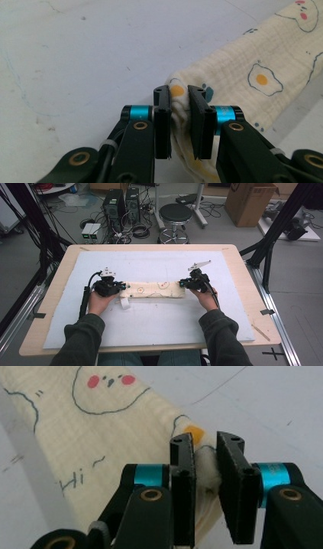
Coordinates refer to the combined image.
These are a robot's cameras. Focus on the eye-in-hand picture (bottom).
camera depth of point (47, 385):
16.4cm
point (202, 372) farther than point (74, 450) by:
5.6cm
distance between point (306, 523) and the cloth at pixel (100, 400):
11.0cm
